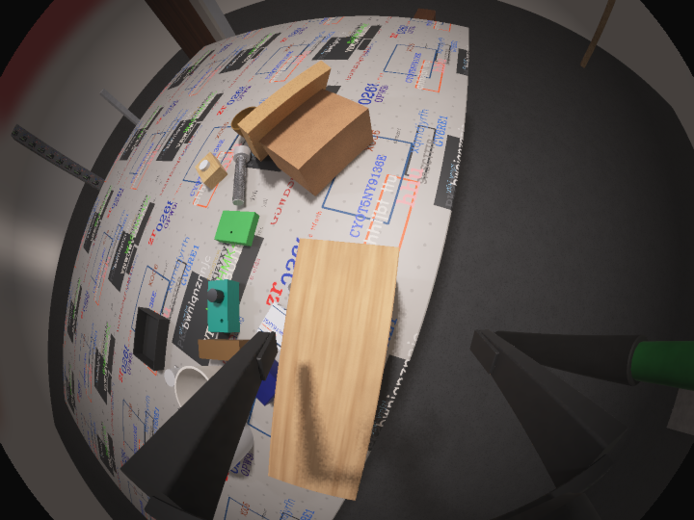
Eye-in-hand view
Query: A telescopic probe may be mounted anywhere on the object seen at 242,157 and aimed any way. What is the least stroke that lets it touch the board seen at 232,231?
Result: 1 cm.
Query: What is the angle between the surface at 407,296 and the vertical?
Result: 90 degrees.
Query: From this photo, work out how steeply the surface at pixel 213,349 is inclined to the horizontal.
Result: 0 degrees.
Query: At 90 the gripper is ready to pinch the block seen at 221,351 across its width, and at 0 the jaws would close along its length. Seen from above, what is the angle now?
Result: 7 degrees.
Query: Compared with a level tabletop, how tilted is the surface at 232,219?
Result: 0 degrees.
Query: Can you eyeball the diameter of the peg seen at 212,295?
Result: 2 cm.
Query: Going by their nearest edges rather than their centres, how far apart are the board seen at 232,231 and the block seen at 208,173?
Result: 8 cm.
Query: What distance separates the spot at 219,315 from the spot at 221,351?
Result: 5 cm.
